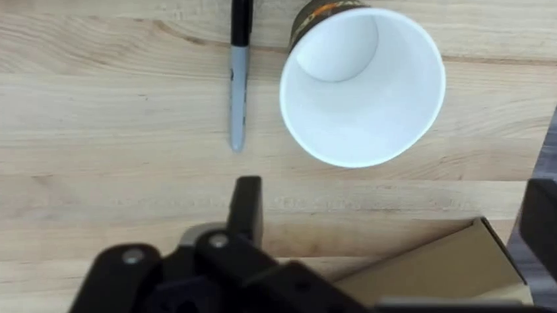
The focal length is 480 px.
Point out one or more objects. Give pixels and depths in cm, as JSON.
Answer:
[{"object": "cup", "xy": [366, 104], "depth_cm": 31.6}]

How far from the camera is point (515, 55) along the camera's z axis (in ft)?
1.178

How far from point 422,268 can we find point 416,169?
0.298 feet

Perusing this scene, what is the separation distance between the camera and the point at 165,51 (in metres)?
0.343

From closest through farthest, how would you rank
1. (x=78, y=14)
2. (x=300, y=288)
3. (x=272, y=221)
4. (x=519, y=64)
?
(x=300, y=288), (x=78, y=14), (x=519, y=64), (x=272, y=221)

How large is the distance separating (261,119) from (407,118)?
13.0 centimetres

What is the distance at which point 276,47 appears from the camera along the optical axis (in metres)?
0.345

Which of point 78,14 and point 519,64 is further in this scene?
point 519,64

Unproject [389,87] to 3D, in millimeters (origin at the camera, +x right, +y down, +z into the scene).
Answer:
(72, -44, 308)

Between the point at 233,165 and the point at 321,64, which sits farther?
the point at 233,165

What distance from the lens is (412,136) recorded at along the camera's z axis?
26.9 cm

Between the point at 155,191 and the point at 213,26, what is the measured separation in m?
0.145

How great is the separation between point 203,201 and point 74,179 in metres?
0.101

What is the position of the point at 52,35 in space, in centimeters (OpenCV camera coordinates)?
(-15.2, -8.2, 33.3)

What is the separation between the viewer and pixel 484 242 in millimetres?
413

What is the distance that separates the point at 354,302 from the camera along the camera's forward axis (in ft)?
0.287

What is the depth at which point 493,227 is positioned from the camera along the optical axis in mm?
442

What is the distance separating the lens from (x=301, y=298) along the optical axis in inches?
3.48
